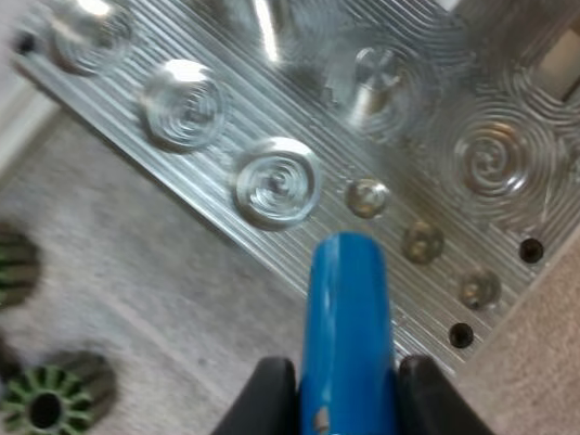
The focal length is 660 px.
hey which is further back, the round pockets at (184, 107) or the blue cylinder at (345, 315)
round pockets
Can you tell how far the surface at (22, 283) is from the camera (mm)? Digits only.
316
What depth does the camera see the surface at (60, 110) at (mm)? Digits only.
322
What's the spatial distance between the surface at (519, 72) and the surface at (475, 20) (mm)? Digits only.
29
